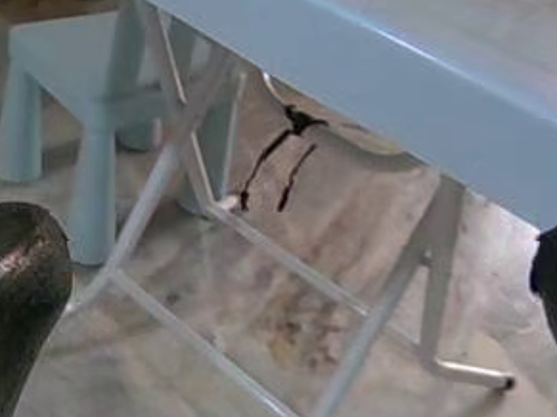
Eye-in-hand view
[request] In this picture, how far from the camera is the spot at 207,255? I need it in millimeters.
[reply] around 1246 mm
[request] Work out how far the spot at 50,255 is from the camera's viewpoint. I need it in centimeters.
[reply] around 10.0 cm
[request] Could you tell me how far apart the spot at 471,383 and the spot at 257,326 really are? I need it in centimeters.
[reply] around 32.2 cm
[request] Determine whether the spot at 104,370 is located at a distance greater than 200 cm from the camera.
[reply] no
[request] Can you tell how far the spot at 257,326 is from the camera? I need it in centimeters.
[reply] around 114.5 cm
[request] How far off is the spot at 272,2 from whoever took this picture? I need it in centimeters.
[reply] around 32.8 cm
